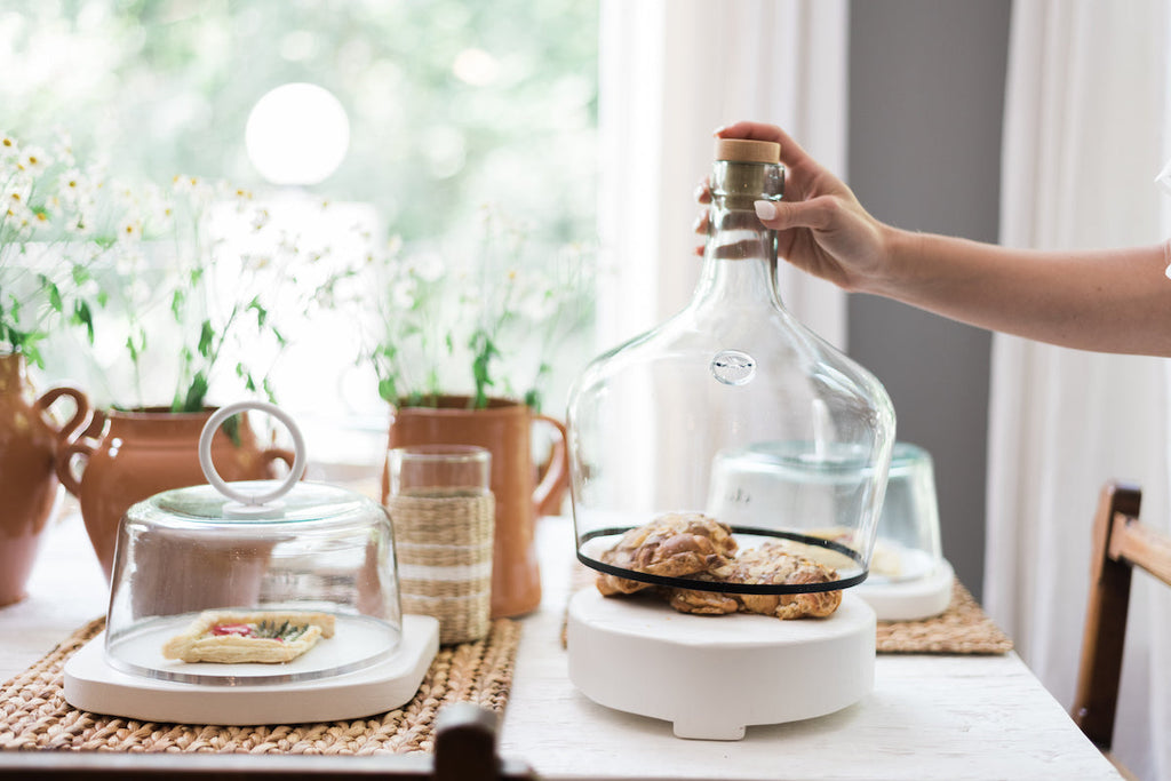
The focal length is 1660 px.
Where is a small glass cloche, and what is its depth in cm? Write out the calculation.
Position in the image: (253, 581)
Endpoints: (110, 592), (396, 572)
Size in the image = sqrt((396 - 110)^2 + (592 - 572)^2) = 287 px
Actual size: about 21.9 cm
Depth = focal length * actual size / size in the image = 1660 * 21.9 / 287 = 126.7 cm
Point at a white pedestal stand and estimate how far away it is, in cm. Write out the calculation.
Position in the image: (254, 699)
Endpoints: (64, 695), (423, 675)
Size in the image = sqrt((423 - 64)^2 + (695 - 675)^2) = 360 px
Actual size: about 26.0 cm
Depth = focal length * actual size / size in the image = 1660 * 26.0 / 360 = 119.9 cm
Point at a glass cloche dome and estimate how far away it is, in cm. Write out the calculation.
Position in the image: (729, 428)
Endpoints: (711, 589), (757, 143)
Size in the image = sqrt((757 - 711)^2 + (589 - 143)^2) = 448 px
Actual size: about 35.3 cm
Depth = focal length * actual size / size in the image = 1660 * 35.3 / 448 = 130.8 cm
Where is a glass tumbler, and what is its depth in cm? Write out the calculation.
Position in the image: (443, 534)
Endpoints: (433, 445), (456, 642)
Size in the image = sqrt((456 - 433)^2 + (642 - 445)^2) = 198 px
Actual size: about 16.5 cm
Depth = focal length * actual size / size in the image = 1660 * 16.5 / 198 = 138.3 cm
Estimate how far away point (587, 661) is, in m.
1.23
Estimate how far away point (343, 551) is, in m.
1.28
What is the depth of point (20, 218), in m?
1.39
